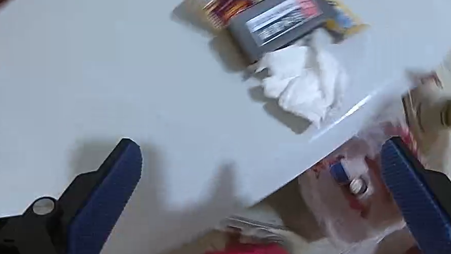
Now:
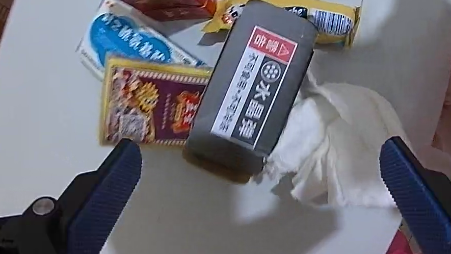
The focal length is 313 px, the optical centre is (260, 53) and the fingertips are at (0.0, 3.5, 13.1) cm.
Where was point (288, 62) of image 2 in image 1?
[307, 18]
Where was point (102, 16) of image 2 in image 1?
out of view
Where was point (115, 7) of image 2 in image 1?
out of view
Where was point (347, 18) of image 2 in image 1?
[355, 23]
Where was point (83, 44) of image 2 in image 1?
out of view
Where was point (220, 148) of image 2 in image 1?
[244, 34]
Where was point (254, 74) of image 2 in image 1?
[287, 12]
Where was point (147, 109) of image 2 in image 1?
out of view
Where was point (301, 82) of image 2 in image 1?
[307, 34]
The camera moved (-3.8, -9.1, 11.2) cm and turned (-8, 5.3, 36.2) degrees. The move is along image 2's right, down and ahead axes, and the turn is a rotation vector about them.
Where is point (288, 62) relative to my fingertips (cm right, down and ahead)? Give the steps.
In image 1: (307, 18)
Lens distortion: small
Without the rotation = (307, 18) rotated by (8, -5.3, -36.2) degrees = (237, -37)
Disparity in y = -37 - 62 = -99 px
Pixels from centre = -37 - 53 = -90 px
Depth = (focal length * move down - pixels from centre * move ahead) / disparity = (313 * (-9.1) - (-90) * 11.2) / (-99) = (-2848.3 - (-1008)) / (-99) = -1840.3 / (-99) = 18.6 cm
Right of the camera = (x - centre x) * depth / focal length = (288 - 260) * 18.6 / 313 = 1.7 cm
Down from the camera = (y - centre y) * depth / focal length = (62 - 53) * 18.6 / 313 = 0.5 cm
Offset = (right, down, depth) - fingertips = (1.7, 0.5, 18.6) - (0.0, 3.5, 13.1) = (1.7, -3.0, 5.5) cm
Between the fingers? no
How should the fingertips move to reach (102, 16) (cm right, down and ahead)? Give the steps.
In image 1: out of view, so can't triangulate
Estimated depth: about 24.0 cm
Right of the camera: about -13.4 cm
Down from the camera: about -3.2 cm
Offset = (right, down, depth) - fingertips = (-13.4, -3.2, 24.0) - (0.0, 3.5, 13.1) = (-13.4, -6.7, 10.9) cm
Between the fingers? no
